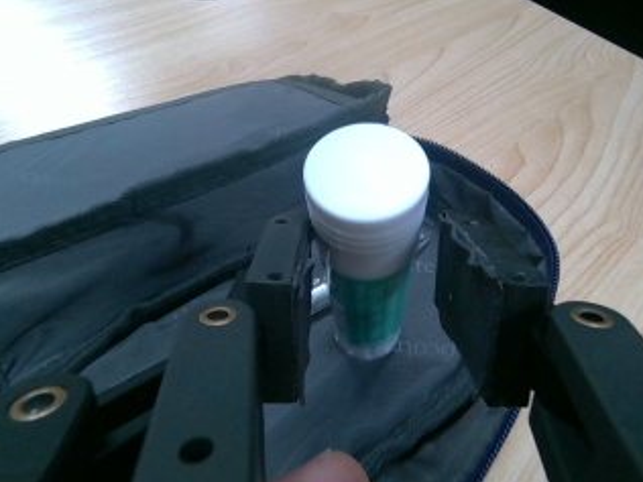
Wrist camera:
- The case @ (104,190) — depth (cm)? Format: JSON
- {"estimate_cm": 14.9}
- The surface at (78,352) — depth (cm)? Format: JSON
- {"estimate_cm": 15.0}
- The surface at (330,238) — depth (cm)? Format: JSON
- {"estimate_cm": 9.6}
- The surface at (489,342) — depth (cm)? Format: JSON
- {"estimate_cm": 8.1}
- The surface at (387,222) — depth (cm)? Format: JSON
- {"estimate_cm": 8.8}
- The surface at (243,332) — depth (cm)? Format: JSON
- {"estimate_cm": 7.0}
